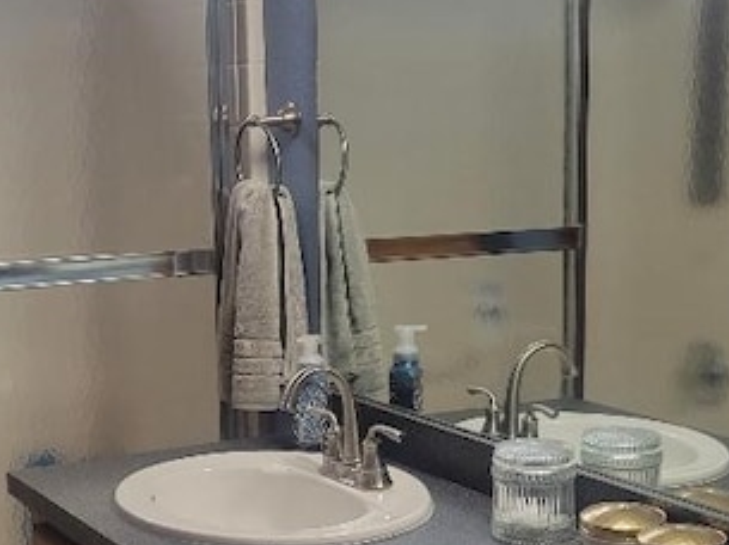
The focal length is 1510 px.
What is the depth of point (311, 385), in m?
2.424
